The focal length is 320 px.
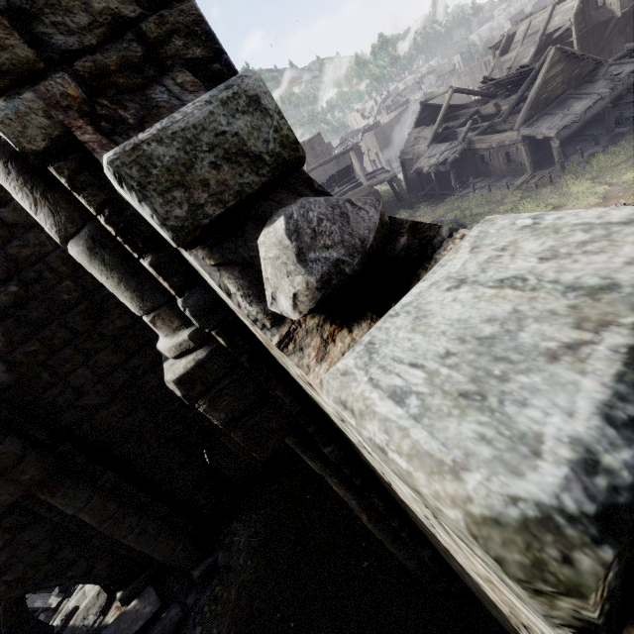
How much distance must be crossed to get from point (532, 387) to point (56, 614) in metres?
13.4

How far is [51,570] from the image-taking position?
6980mm

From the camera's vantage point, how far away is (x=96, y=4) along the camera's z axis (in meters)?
1.72

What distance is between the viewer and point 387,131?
61.5m

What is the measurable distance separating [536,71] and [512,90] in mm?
7266

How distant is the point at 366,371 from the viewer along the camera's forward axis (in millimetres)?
848

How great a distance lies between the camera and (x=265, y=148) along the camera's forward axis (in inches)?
61.3

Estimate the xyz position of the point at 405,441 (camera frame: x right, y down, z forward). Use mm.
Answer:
(177, 249, 634)

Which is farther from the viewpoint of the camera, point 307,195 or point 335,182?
point 335,182

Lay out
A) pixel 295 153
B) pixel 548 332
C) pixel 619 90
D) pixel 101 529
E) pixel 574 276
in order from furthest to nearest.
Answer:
1. pixel 619 90
2. pixel 101 529
3. pixel 295 153
4. pixel 574 276
5. pixel 548 332

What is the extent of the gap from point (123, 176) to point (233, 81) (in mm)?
670

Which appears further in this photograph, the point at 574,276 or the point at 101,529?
the point at 101,529

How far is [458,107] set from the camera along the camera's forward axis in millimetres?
34312

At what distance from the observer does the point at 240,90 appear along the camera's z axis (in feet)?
4.77

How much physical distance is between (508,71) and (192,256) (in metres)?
44.4

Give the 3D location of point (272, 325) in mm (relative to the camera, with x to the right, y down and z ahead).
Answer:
(-207, 40, 1489)

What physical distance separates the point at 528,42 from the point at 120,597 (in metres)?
49.2

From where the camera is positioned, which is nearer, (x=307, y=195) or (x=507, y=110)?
(x=307, y=195)

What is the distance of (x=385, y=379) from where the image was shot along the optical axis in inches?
31.0

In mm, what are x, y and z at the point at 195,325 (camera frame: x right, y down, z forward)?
(-969, 67, 2531)

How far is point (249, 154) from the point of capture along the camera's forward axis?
5.02 feet

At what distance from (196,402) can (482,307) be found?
7.95 feet

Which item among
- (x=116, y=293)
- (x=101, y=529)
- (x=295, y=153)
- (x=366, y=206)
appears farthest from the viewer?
(x=101, y=529)
